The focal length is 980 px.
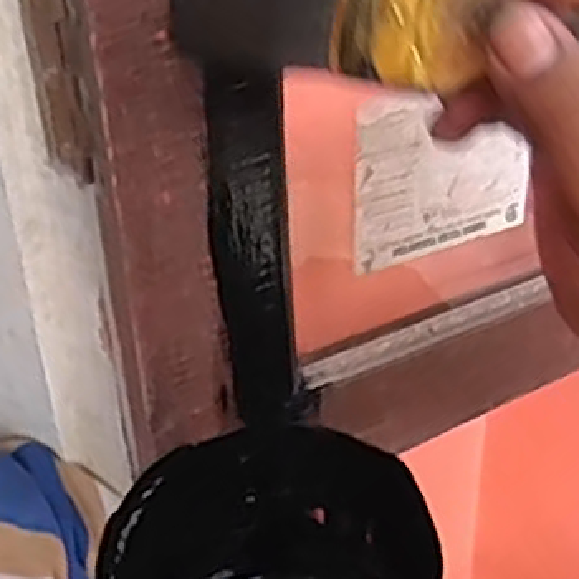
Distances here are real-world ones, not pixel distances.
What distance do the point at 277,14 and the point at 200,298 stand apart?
0.145m

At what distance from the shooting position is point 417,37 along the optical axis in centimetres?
24.8

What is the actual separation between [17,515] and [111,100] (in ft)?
0.609

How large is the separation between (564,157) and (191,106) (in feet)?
0.481

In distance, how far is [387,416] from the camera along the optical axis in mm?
469

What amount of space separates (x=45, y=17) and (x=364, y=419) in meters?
0.231

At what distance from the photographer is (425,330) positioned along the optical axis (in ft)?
1.511

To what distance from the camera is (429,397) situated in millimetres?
471

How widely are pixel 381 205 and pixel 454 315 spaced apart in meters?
0.080

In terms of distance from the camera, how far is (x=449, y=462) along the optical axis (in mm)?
1045

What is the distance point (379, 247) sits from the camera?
0.427 m

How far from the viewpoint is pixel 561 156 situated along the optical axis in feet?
0.768

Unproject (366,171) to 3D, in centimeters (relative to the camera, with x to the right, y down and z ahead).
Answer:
(3.2, -4.9, 40.1)

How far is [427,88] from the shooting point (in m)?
0.253

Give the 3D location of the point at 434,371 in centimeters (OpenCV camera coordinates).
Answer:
(7.0, 3.9, 46.6)

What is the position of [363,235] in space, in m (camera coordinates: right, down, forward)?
(0.032, -0.023, 0.420)

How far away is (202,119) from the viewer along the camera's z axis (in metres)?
0.341
